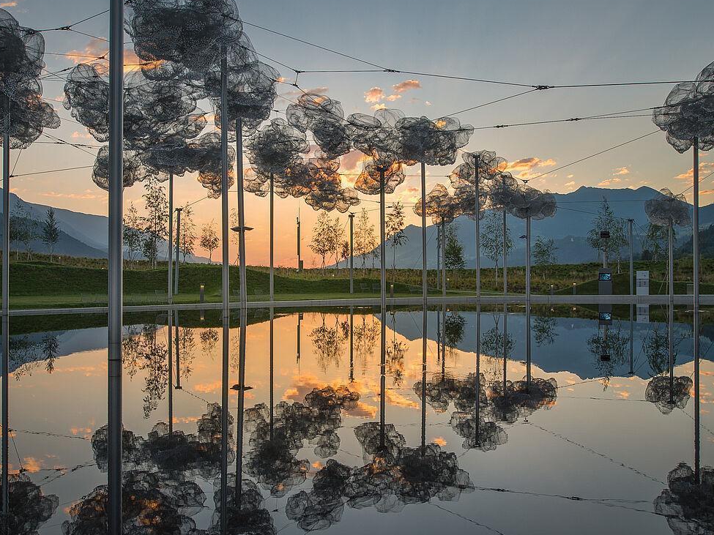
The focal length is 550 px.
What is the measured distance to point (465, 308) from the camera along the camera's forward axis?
1390 inches

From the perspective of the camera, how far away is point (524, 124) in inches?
888

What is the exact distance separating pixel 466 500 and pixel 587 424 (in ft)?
10.6

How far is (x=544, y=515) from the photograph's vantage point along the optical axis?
4.21 metres

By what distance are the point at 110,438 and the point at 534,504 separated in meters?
4.45

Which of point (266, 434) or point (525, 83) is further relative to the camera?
point (525, 83)

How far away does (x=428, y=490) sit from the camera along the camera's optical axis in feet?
15.4

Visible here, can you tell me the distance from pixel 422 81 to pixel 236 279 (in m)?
28.2

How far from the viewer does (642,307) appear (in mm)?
34662

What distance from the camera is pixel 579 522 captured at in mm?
4098

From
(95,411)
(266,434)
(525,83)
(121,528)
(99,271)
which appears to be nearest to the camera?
(121,528)

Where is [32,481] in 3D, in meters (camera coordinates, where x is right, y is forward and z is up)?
(-2.84, 4.79, -1.87)

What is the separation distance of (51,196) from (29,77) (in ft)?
108

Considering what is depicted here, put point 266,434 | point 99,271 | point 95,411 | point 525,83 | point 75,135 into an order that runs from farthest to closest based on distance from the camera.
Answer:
point 99,271 > point 75,135 > point 525,83 > point 95,411 > point 266,434

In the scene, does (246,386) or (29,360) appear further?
(29,360)

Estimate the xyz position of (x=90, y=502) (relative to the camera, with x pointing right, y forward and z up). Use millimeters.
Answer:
(-2102, 4331, -1852)

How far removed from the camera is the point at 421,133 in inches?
1014

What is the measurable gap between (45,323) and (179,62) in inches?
476

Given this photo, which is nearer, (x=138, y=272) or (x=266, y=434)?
(x=266, y=434)

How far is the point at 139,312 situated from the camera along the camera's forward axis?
94.8ft

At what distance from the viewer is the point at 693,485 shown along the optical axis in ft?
15.8

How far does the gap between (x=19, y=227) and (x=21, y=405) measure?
74.4m

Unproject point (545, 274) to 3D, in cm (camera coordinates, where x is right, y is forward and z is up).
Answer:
(2435, 7170, -83)
